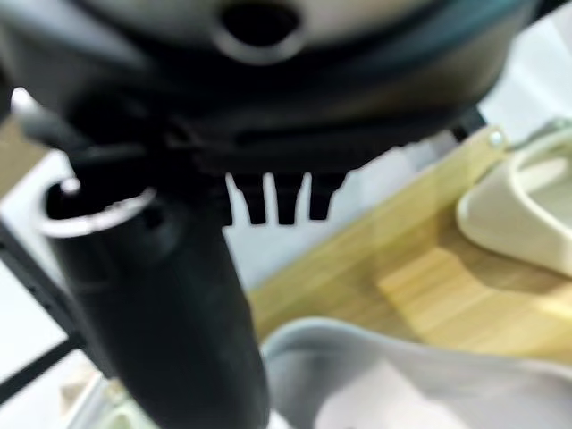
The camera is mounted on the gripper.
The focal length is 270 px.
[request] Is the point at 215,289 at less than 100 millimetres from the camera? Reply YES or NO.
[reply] YES
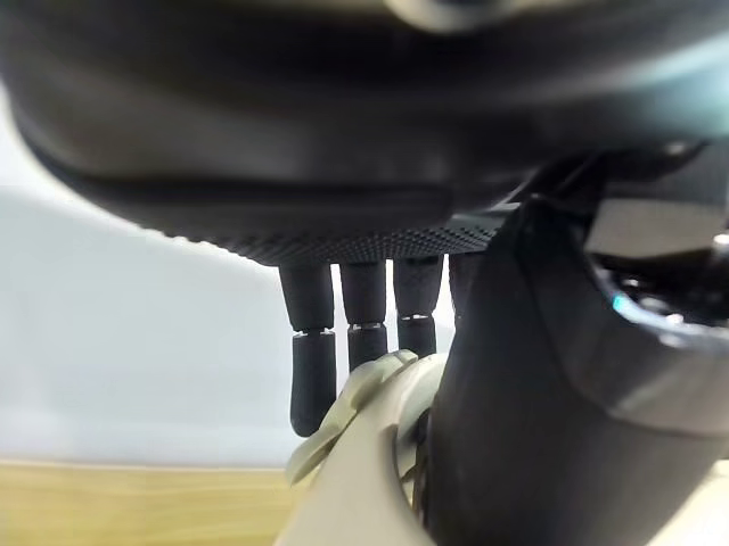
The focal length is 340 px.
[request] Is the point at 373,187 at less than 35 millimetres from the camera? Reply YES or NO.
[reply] NO
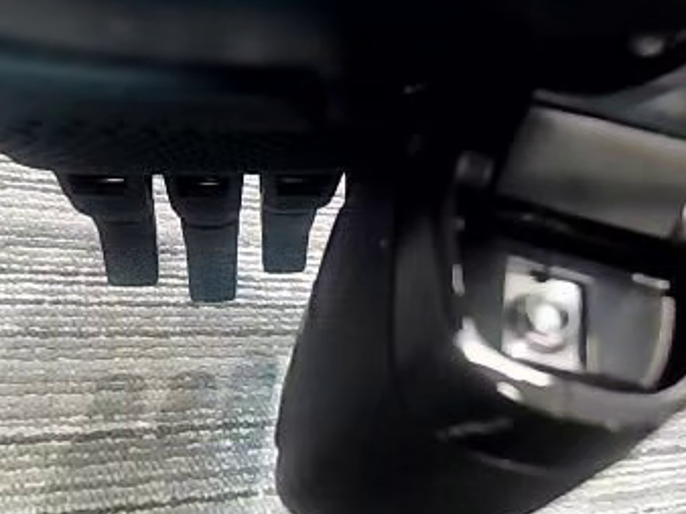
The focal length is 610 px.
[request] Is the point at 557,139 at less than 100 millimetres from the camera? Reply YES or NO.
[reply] YES
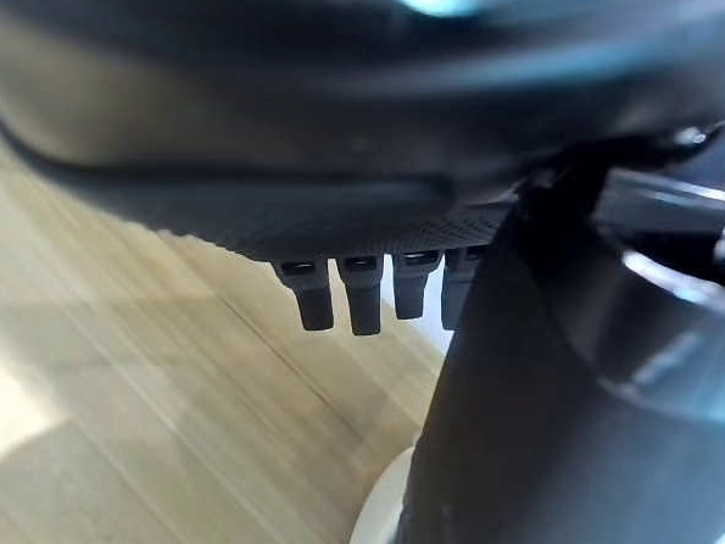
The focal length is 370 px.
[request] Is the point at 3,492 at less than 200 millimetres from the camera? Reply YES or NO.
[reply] YES
